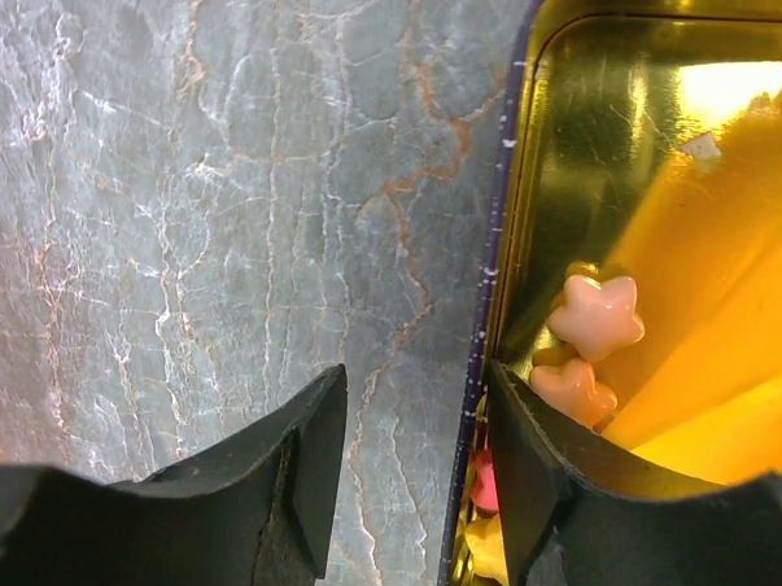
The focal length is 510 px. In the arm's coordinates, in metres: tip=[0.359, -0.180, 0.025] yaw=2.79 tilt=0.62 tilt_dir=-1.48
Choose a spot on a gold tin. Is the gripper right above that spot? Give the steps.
Gold tin: at (638, 96)
Going straight down, the gripper lands at: (430, 357)
Offset right in the picture ~ 0.053 m
Offset up in the picture ~ 0.076 m
Picture right, in the arm's axes = (cos(yaw), sin(yaw)) = (cos(2.79), sin(2.79)) = (-0.939, 0.344)
Picture up, in the arm's axes = (-sin(yaw), cos(yaw)) = (-0.344, -0.939)
Move = offset right * picture right + offset up * picture up = 0.053 * (-0.939, 0.344) + 0.076 * (-0.344, -0.939) = (-0.076, -0.053) m
New position = tip + move = (0.359, -0.180) + (-0.076, -0.053) = (0.283, -0.233) m
Distance to move = sqrt((-0.076)**2 + (-0.053)**2) = 0.093 m
Lined up (within 0.02 m)? 0.093 >= 0.02, so no
